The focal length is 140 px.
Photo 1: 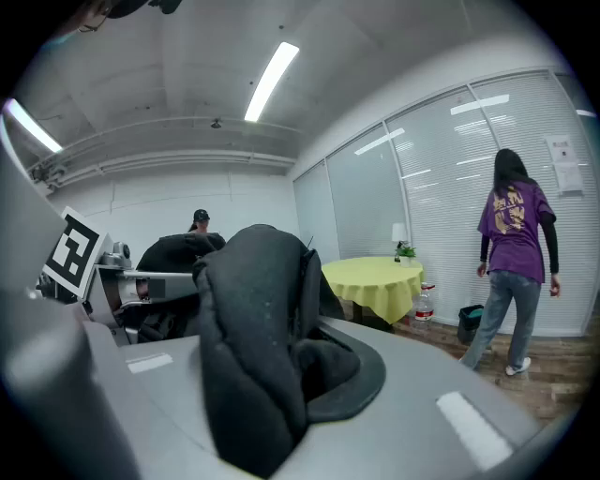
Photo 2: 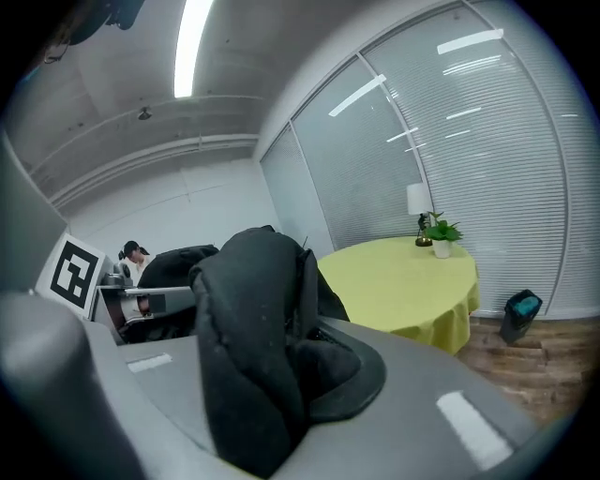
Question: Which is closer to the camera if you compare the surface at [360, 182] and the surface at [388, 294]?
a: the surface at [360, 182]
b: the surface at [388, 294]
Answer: b: the surface at [388, 294]

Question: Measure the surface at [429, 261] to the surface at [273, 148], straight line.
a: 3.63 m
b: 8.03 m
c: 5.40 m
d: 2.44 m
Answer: d: 2.44 m

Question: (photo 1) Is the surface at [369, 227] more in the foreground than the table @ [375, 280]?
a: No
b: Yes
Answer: a: No

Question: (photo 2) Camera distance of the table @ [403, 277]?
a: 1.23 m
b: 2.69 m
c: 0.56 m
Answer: c: 0.56 m

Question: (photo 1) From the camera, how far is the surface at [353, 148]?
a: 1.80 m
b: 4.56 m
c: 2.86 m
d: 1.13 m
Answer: a: 1.80 m

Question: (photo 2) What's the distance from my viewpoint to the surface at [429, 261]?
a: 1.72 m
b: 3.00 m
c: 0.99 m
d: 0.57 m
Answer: d: 0.57 m

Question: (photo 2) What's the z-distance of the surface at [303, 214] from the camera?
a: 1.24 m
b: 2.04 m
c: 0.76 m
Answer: b: 2.04 m

